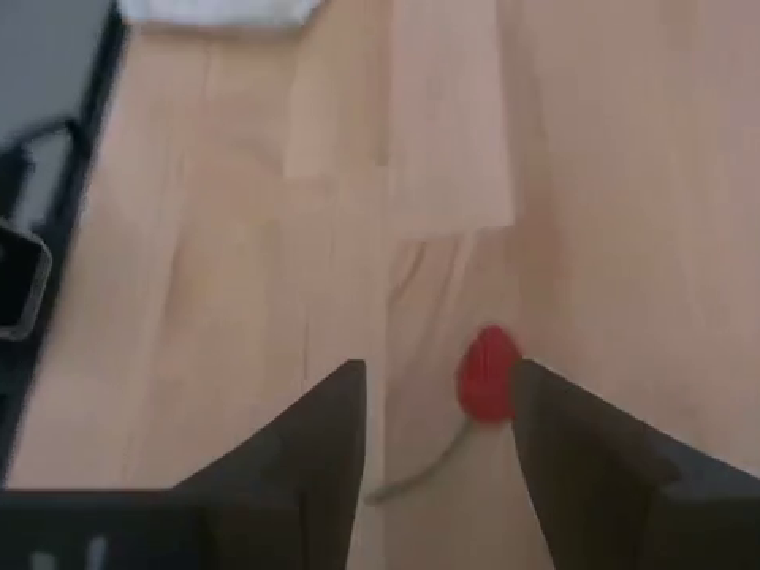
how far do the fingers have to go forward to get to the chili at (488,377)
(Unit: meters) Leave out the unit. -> 0.041
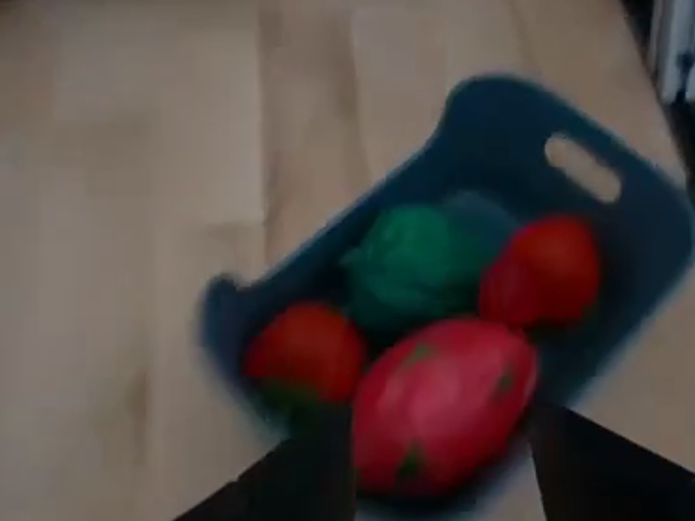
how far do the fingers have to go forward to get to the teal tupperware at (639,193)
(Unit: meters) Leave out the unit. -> 0.113
